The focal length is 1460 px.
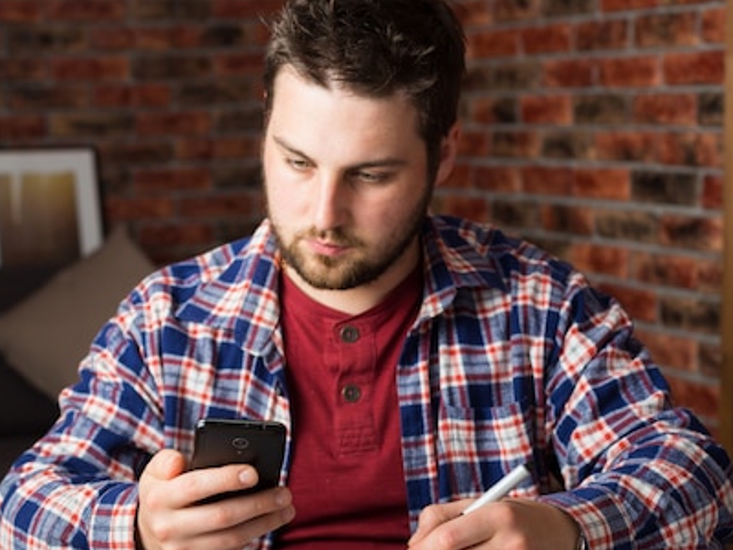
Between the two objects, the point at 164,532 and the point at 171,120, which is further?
the point at 171,120

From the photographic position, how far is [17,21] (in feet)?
14.4

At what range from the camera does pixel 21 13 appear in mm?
4395

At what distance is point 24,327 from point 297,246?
2023 millimetres

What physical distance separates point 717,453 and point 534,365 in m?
0.28

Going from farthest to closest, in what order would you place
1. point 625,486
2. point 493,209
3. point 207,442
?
point 493,209
point 625,486
point 207,442

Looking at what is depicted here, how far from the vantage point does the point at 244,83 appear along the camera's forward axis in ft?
15.4

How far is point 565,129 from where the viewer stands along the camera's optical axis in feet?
12.1

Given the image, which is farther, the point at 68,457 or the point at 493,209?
the point at 493,209

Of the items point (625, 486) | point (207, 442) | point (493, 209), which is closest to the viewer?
point (207, 442)

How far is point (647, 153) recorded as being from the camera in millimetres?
3389

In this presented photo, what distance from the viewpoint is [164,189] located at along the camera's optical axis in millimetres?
4626

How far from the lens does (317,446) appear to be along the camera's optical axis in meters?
1.86

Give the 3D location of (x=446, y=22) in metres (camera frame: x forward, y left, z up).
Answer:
(1.94, -0.10, 0.33)

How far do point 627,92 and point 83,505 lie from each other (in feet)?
7.23

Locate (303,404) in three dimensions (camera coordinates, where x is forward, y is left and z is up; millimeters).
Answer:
(1878, 82, -167)

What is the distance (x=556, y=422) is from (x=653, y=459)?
0.73 feet

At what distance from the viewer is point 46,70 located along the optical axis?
4445 mm

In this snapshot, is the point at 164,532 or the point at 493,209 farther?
the point at 493,209

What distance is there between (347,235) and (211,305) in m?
0.24

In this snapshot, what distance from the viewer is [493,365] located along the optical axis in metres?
1.90

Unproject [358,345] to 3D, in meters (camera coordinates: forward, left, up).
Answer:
(1.90, 0.01, -0.09)

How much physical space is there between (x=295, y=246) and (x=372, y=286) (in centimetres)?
19
